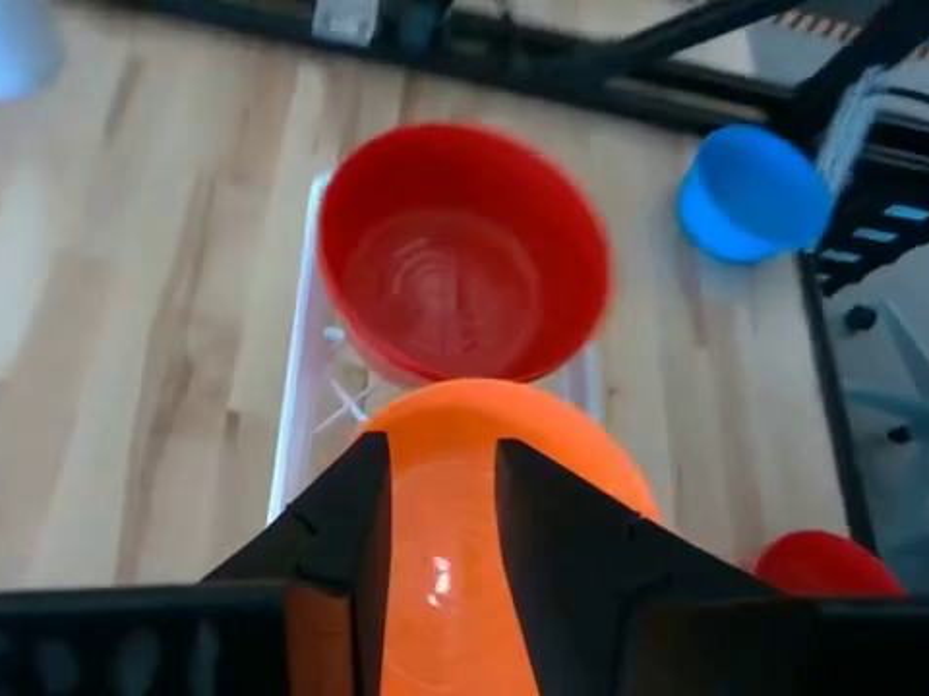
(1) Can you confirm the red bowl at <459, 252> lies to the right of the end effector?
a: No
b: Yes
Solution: b: Yes
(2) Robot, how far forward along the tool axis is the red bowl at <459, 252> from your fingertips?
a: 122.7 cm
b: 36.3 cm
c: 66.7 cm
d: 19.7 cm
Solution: d: 19.7 cm
